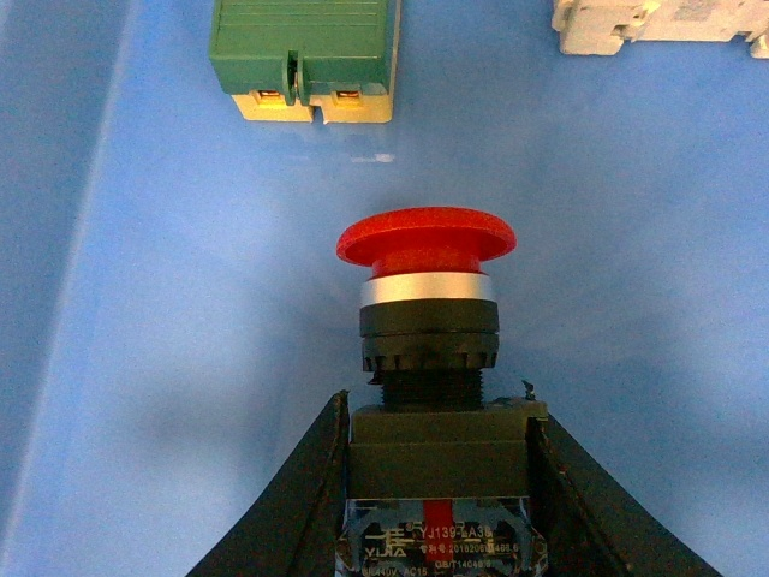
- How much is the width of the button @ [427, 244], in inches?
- Around 0.4 inches.
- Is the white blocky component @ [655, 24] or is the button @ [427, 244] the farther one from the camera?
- The white blocky component.
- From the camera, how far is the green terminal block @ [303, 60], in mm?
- Around 106 millimetres.
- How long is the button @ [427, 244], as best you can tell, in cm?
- Around 3.4 centimetres.
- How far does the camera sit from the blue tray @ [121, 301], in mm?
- Around 127 millimetres.
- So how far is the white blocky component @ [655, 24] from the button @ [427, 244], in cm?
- Around 9.2 centimetres.
